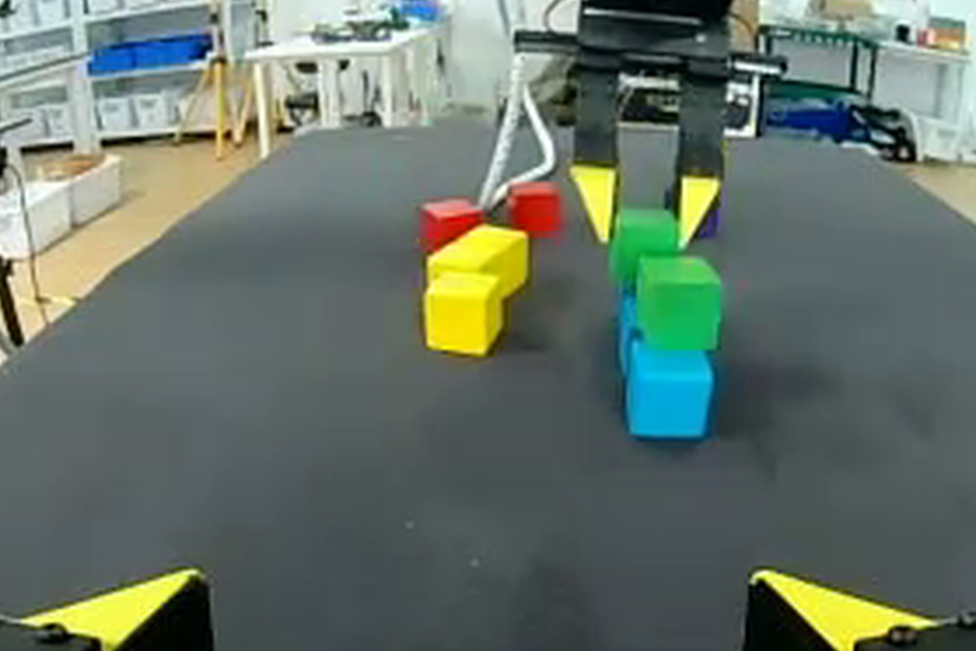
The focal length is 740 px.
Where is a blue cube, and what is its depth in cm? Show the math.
Position in the image: (673, 383)
Opposite edges: (669, 351), (669, 439)
Size in pixels = 439 − 351 = 88 px
True size ≈ 3.5 cm
Depth = focal length × true size ÷ size in pixels = 740 × 3.5 ÷ 88 = 29.4 cm
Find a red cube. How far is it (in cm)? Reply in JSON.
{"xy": [449, 218], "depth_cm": 45.8}
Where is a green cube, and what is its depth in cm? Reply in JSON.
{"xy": [641, 229], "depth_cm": 34.0}
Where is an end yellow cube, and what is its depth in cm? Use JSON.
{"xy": [463, 306], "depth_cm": 35.2}
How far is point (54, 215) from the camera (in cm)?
273.1
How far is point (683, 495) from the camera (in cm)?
26.1
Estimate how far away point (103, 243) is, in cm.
272.3
